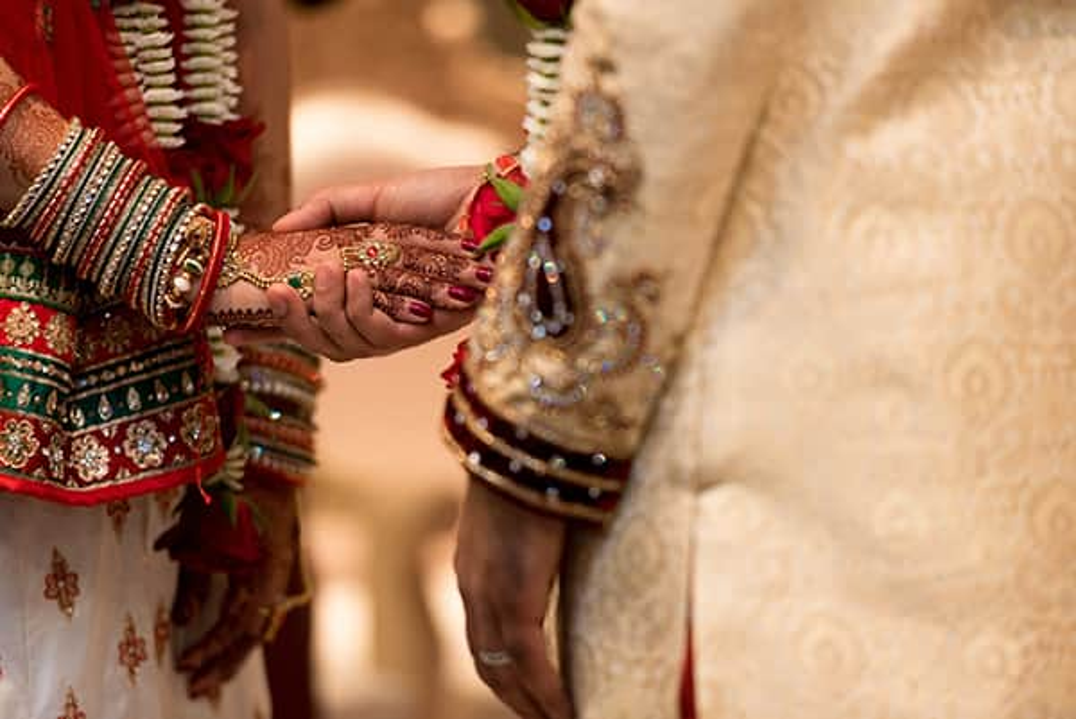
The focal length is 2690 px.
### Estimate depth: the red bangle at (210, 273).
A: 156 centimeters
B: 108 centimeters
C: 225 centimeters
A

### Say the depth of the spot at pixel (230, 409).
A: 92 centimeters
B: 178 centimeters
B

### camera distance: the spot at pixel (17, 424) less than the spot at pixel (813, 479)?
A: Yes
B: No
B

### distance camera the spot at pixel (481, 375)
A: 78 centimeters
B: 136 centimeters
B

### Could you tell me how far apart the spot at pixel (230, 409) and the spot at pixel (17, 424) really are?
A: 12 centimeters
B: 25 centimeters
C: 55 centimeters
B

